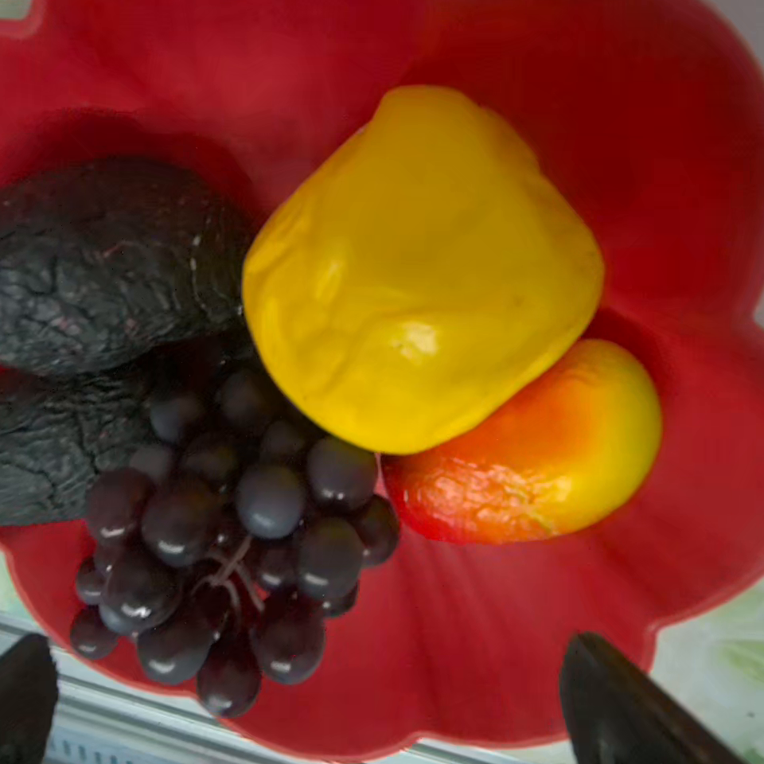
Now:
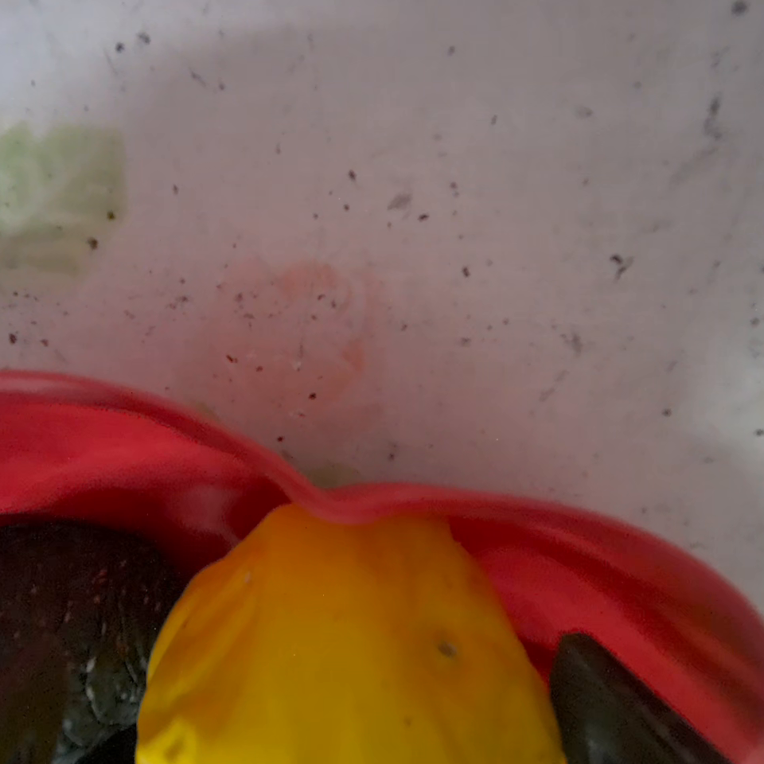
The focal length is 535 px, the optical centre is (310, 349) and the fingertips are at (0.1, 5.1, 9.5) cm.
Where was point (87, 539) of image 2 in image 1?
[193, 176]
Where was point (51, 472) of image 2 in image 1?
[180, 85]
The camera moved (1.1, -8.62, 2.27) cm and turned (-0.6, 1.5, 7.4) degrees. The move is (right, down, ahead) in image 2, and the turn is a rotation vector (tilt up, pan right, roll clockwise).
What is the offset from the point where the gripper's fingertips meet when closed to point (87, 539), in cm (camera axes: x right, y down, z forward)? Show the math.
Same point in image 1: (193, 176)
Lens distortion: small
Corrected for the turn = (193, 176) rotated by (0.6, -1.5, -7.4) degrees = (156, 186)
Parallax in y = 186 - 539 = -353 px
Pixels from centre = 186 - 349 = -163 px
Depth = (focal length * move down - pixels from centre * move ahead) / parallax = (535 * (-8.62) - (-163) * 2.27) / (-353) = (-4611.7 - (-370.01)) / (-353) = -4241.69 / (-353) = 12.0 cm
Right of the camera ~ -5.0 cm
Down from the camera ~ 4.0 cm
From the fingertips = (right, down, depth) - fingertips = (-5.0, 4.0, 12.0) - (0.1, 5.1, 9.5) = (-5.1, -1.1, 2.5) cm
Is that point where the fingertips would close? no
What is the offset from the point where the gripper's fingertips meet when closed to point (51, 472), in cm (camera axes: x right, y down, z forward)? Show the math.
Same point in image 1: (180, 85)
Lens distortion: small, but non-square pixels can throw off triangulation
Depth by eye ~ 12.1 cm
Right of the camera ~ -5.8 cm
Down from the camera ~ 2.6 cm
From the fingertips = (right, down, depth) - fingertips = (-5.8, 2.6, 12.1) - (0.1, 5.1, 9.5) = (-5.9, -2.5, 2.6) cm
Is that point where the fingertips would close? no
